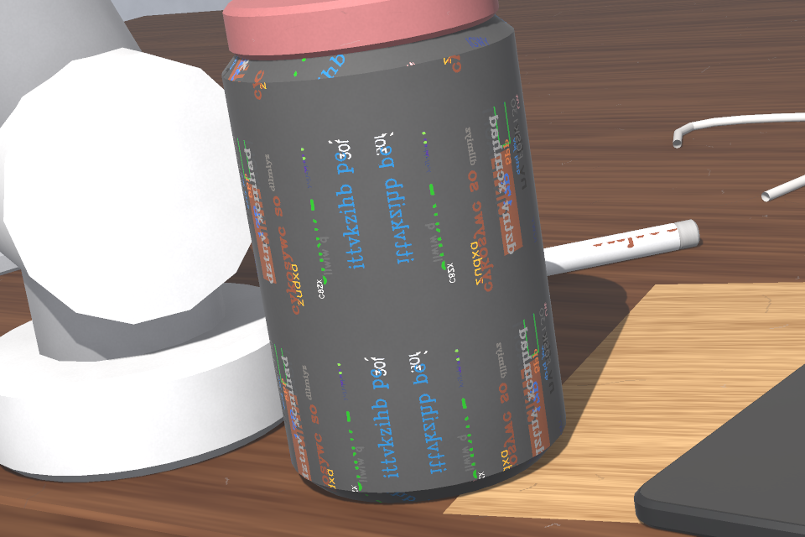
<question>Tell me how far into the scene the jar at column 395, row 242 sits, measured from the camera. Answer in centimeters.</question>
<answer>47.9 cm.</answer>
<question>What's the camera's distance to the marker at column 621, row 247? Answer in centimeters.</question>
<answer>Maybe 71.3 cm.</answer>
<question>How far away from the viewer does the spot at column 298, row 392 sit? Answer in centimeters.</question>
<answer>It's about 50.9 cm away.</answer>
